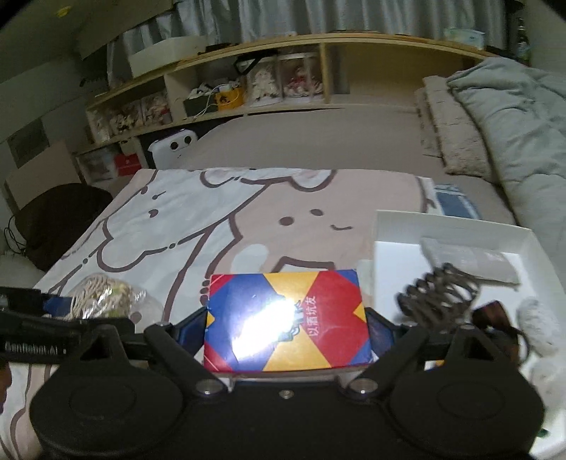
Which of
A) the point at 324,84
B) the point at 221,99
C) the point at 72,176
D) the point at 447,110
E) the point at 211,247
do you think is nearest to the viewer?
the point at 211,247

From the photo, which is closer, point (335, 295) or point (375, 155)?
point (335, 295)

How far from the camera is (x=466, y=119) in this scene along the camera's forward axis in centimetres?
50.1

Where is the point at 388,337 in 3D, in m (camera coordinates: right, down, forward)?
(0.042, 0.038, 0.101)

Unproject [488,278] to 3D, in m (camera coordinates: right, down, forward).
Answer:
(0.259, 0.043, 0.269)

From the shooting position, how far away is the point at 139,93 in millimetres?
1135

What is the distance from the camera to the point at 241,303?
12.3 centimetres

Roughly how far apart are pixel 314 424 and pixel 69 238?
1.224 metres

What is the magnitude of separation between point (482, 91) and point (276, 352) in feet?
2.316

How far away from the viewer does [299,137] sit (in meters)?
0.716

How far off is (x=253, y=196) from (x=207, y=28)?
122.6 centimetres

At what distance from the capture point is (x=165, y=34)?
1000 mm

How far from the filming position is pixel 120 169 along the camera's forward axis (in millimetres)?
1354

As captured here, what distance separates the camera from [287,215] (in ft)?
1.401

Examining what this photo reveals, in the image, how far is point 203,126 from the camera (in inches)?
41.93

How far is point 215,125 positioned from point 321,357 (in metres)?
1.167

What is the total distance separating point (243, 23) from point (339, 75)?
53.8cm

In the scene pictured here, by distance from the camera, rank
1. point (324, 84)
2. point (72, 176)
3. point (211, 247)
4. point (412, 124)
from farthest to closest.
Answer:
1. point (72, 176)
2. point (324, 84)
3. point (412, 124)
4. point (211, 247)

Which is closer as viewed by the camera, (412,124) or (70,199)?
(412,124)

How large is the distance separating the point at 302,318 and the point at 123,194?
619 mm

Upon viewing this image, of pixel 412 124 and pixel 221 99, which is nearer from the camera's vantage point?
pixel 412 124

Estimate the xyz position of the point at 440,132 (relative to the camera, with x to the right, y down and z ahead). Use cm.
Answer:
(39.1, -29.3, 55.1)

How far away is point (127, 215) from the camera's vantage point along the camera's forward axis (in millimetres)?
484
